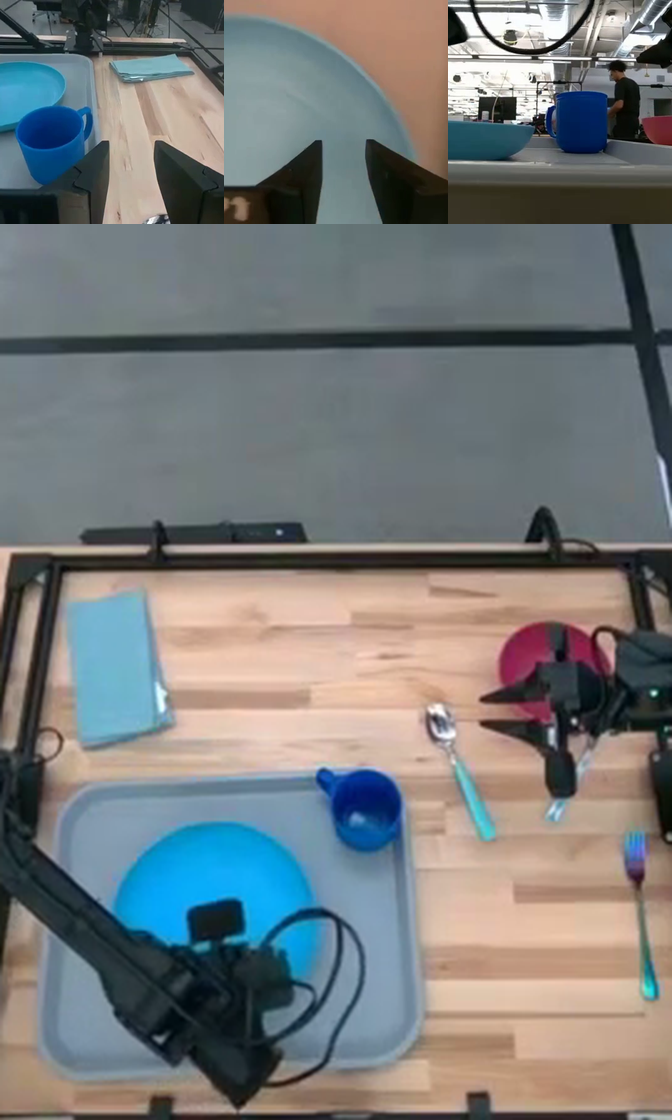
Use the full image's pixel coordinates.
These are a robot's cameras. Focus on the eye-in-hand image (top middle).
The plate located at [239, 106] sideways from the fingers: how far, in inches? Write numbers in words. Left three inches.
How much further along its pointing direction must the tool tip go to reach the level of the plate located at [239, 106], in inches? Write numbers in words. Two inches.
